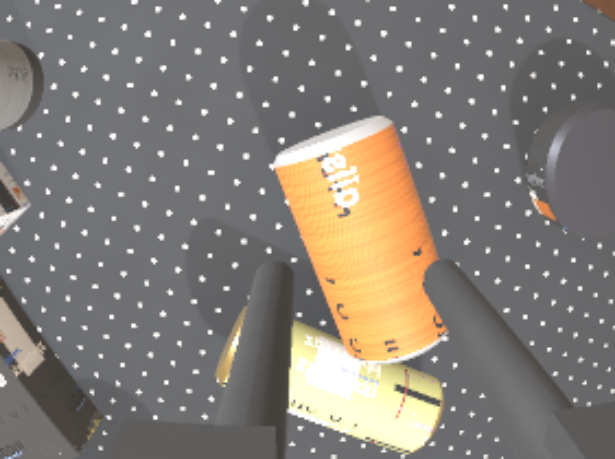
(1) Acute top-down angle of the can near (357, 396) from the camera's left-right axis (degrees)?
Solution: Roughly 26°
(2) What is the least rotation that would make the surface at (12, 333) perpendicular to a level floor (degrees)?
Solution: Roughly 0°
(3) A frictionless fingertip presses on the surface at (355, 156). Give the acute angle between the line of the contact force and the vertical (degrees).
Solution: Roughly 11°
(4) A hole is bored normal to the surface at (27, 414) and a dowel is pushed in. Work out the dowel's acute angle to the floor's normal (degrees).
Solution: Roughly 1°
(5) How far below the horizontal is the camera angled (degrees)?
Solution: Roughly 77°
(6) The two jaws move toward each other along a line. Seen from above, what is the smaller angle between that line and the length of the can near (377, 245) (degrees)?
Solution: Roughly 69°
